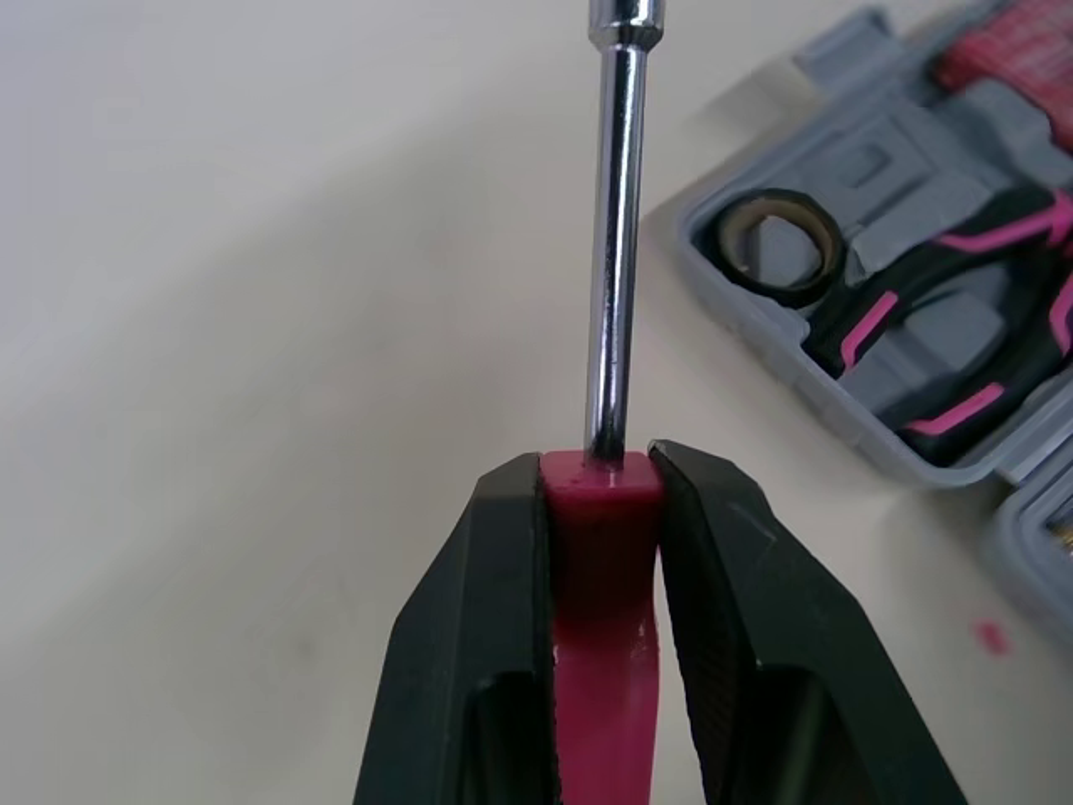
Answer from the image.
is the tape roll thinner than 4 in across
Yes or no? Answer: Yes.
